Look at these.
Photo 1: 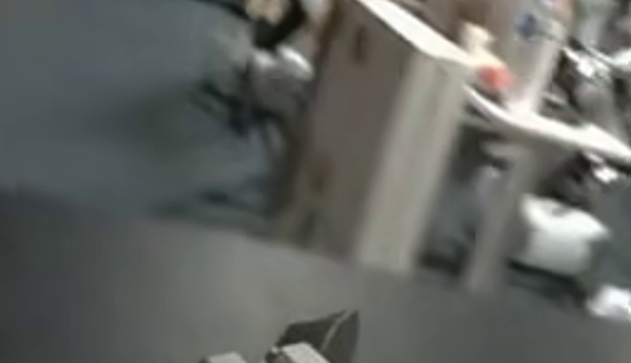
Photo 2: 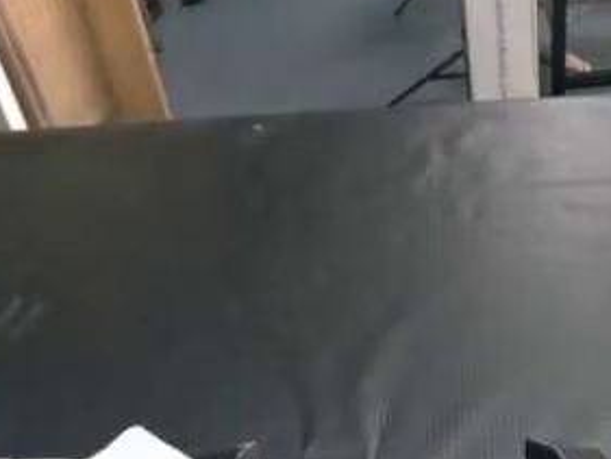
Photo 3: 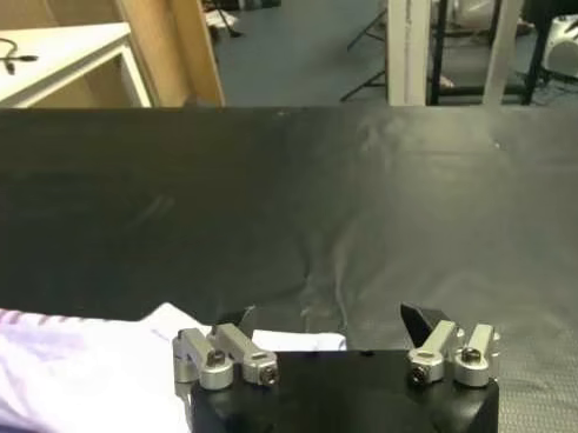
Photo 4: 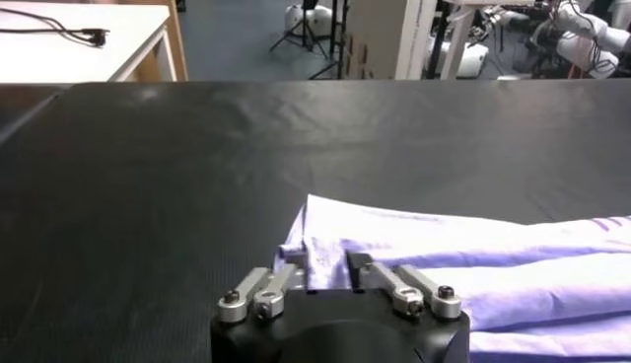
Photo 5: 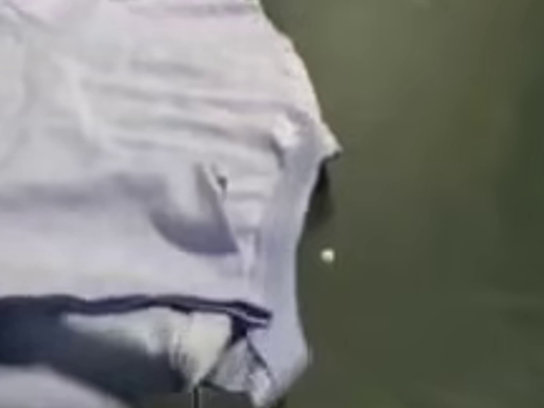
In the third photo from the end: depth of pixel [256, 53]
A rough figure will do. about 3.4 m
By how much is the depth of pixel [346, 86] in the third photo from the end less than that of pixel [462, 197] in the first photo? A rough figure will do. 0.9 m
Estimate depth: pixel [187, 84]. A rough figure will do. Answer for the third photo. about 2.5 m
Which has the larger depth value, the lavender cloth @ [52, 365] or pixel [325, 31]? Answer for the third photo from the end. pixel [325, 31]
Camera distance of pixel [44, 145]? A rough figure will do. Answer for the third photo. about 0.6 m
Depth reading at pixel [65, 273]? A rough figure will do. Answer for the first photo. about 0.5 m
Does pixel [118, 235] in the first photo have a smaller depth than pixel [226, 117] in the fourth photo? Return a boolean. false
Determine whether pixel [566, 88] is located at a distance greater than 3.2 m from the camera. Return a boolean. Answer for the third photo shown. false
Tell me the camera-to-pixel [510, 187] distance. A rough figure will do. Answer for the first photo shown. about 1.6 m
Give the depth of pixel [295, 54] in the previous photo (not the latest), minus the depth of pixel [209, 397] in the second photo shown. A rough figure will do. 2.8 m
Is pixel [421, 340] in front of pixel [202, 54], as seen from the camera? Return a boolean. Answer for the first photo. true
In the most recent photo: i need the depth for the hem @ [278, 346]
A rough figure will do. about 0.3 m
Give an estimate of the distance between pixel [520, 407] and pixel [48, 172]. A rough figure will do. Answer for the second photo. about 0.4 m
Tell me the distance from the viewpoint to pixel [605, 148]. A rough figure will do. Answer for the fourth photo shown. about 0.4 m
